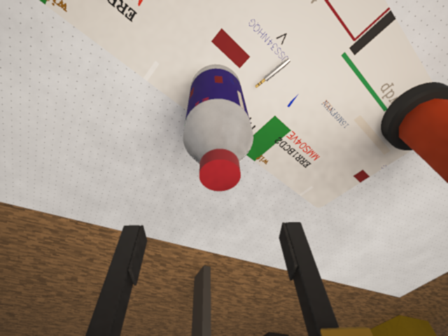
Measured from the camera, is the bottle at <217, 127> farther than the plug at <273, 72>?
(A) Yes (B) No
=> B
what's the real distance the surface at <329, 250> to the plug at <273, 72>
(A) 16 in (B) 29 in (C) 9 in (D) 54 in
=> A
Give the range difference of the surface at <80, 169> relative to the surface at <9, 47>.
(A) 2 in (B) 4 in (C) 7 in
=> B
